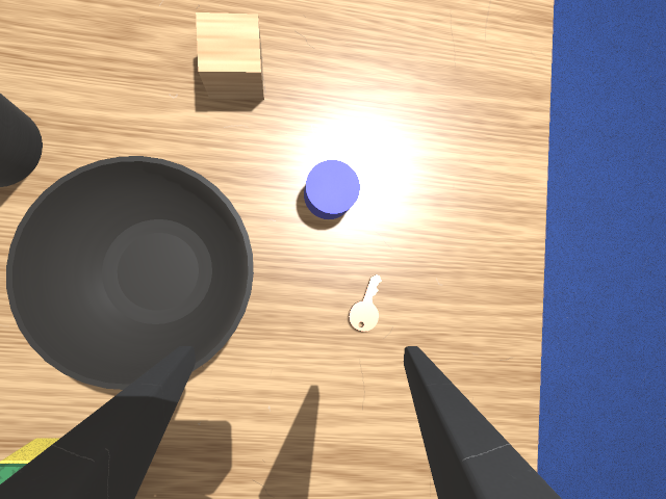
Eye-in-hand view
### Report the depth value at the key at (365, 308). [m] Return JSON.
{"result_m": 0.261}

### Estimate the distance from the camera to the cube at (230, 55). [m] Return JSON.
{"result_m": 0.228}

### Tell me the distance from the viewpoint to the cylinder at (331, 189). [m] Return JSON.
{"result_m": 0.242}

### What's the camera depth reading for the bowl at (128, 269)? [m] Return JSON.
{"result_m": 0.243}

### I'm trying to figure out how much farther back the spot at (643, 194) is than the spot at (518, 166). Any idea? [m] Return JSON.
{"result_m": 0.935}

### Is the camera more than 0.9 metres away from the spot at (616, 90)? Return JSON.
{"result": true}

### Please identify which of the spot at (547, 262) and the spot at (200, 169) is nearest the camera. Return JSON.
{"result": "spot at (200, 169)"}

